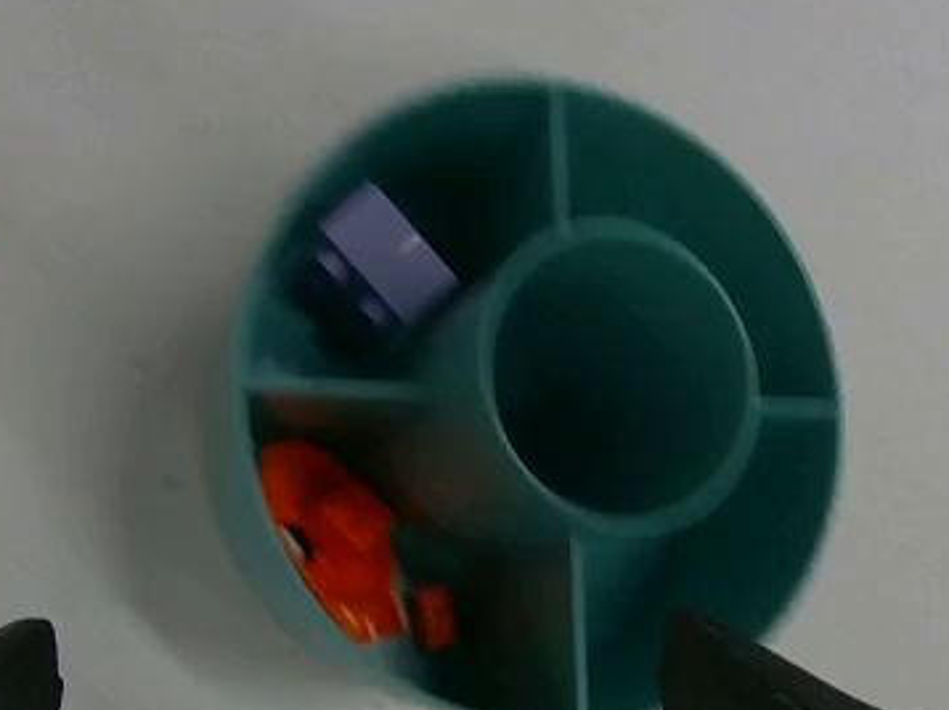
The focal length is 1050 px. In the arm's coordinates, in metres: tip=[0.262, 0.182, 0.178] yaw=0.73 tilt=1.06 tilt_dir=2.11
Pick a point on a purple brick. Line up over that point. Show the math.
Purple brick: at (377, 258)
Spot straight below the gripper: (203, 655)
Gap right in the image: about 0.032 m
Gap up in the image: about 0.095 m
Image right, in the arm's axes = (cos(yaw), sin(yaw)) = (cos(0.73), sin(0.73)) = (0.745, 0.667)
Image up, in the arm's axes = (-sin(yaw), cos(yaw)) = (-0.667, 0.745)
Move = gap right * image right + gap up * image up = 0.032 * (0.745, 0.667) + 0.095 * (-0.667, 0.745) = (-0.040, 0.092) m
Goal = tip + move = (0.262, 0.182) + (-0.040, 0.092) = (0.222, 0.274) m
Length of the move = sqrt((-0.040)^2 + 0.092^2) = 0.100 m
Lined up to begin with (within 0.02 m)? 0.100 >= 0.02, so no
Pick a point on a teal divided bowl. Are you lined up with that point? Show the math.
Teal divided bowl: at (788, 470)
Spot straight below the gripper: (203, 655)
Gap right in the image: about 0.133 m
Gap up in the image: about 0.043 m
Image right, in the arm's axes = (cos(yaw), sin(yaw)) = (cos(0.73), sin(0.73)) = (0.745, 0.667)
Image up, in the arm's axes = (-sin(yaw), cos(yaw)) = (-0.667, 0.745)
Move = gap right * image right + gap up * image up = 0.133 * (0.745, 0.667) + 0.043 * (-0.667, 0.745) = (0.070, 0.121) m
Goal = tip + move = (0.262, 0.182) + (0.070, 0.121) = (0.332, 0.303) m
Length of the move = sqrt(0.070^2 + 0.121^2) = 0.140 m
Lined up (within 0.02 m)? 0.140 >= 0.02, so no
